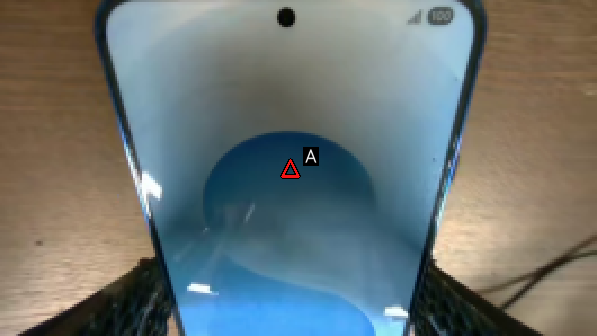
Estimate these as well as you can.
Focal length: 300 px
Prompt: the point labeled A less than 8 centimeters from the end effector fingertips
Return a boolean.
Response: True

